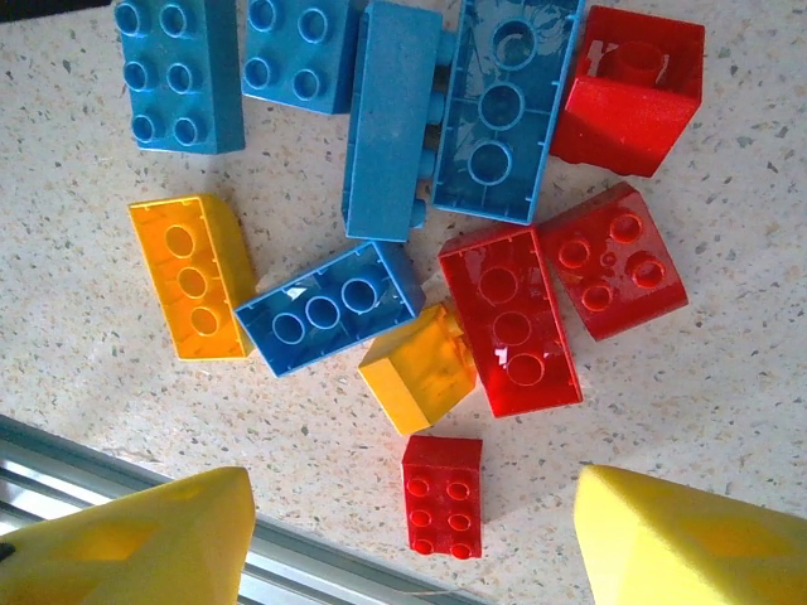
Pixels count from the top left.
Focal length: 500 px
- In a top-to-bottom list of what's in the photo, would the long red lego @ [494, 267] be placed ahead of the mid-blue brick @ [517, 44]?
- No.
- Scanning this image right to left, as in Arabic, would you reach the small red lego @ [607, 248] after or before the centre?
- Before.
